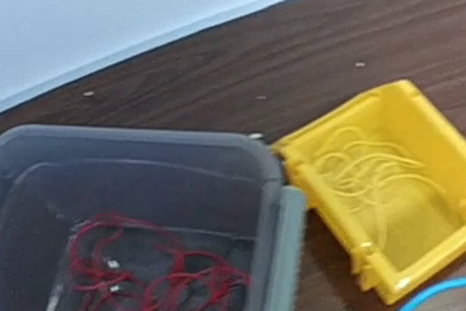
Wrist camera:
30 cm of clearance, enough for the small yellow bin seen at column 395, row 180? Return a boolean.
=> True
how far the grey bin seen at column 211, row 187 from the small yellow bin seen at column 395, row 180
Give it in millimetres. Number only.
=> 170
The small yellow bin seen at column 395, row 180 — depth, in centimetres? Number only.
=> 44.9
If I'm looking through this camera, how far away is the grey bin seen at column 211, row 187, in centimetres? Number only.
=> 37.3
